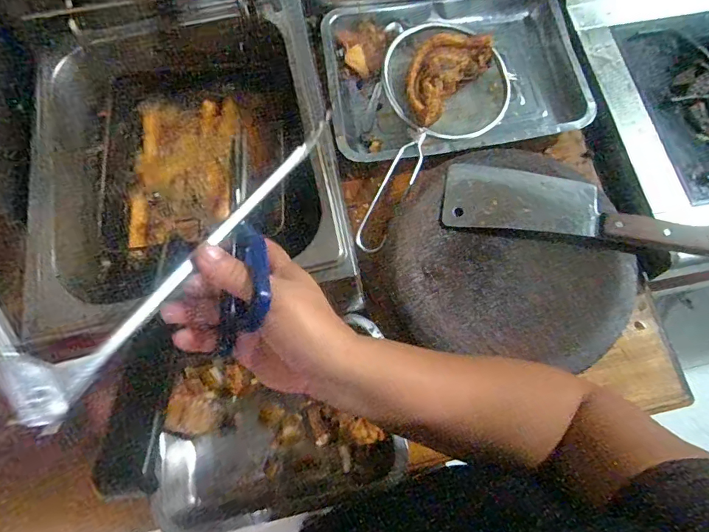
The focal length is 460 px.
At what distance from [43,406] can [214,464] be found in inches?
12.32

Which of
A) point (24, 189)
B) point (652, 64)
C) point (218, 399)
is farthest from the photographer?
point (652, 64)

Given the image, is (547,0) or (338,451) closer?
(338,451)

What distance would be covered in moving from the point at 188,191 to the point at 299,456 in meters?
0.315

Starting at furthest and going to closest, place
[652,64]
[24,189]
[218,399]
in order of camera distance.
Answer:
[652,64], [218,399], [24,189]

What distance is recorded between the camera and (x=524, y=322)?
50.5 cm

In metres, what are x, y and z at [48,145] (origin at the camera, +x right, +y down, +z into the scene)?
(-0.316, -0.126, 0.515)

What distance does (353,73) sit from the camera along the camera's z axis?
670mm

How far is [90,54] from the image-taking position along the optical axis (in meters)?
0.512

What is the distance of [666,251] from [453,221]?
252mm

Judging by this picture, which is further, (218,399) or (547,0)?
(547,0)

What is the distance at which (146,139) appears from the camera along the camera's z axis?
0.554 meters

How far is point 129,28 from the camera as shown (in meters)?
0.510

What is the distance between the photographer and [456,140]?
59.3 cm

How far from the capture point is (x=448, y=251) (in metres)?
0.510

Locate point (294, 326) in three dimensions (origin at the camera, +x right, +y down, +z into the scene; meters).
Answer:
(-0.035, 0.036, 0.279)

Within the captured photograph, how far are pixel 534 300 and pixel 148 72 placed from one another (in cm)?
50.2

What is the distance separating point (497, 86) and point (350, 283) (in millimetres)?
353

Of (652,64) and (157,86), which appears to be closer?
(157,86)

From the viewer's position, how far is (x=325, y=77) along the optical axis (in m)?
0.629

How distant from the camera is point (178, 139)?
0.549 meters

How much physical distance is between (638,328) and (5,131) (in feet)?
2.374

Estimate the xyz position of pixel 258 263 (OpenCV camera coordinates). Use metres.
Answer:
(-0.056, -0.001, 0.282)
